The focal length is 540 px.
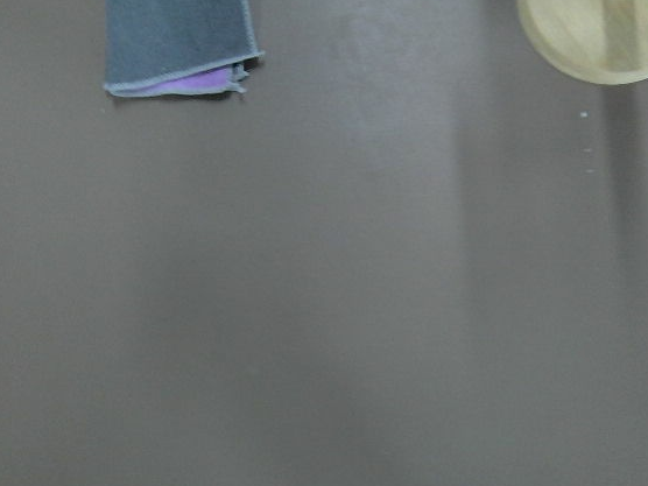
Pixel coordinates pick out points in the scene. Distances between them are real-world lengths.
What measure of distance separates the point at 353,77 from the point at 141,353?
292mm

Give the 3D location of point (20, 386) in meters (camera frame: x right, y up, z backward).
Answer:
(-0.257, -0.121, -0.448)

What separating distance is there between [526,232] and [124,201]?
0.34 m

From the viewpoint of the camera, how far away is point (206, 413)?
43.7 centimetres

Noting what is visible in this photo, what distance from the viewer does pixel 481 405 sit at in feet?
1.39

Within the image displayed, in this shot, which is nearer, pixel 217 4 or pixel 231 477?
pixel 231 477

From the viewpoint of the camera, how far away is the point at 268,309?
442 millimetres

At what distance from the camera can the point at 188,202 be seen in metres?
0.46

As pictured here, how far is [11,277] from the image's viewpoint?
458 millimetres

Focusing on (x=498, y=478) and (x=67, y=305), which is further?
(x=67, y=305)

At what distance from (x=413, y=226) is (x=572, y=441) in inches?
8.10

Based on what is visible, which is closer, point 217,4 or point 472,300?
point 472,300

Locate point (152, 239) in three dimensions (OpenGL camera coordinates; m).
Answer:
(-0.146, 0.003, -0.454)

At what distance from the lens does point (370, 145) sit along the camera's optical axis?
17.72 inches

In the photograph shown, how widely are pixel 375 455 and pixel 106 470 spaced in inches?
8.71

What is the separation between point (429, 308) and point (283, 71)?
233 millimetres

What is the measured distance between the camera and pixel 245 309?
1.455 feet

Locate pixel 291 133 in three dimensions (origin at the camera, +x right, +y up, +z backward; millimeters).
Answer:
(-27, 92, -455)

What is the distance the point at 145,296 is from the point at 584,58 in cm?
40.8

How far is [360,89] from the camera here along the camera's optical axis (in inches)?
17.92

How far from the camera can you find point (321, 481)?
1.399ft
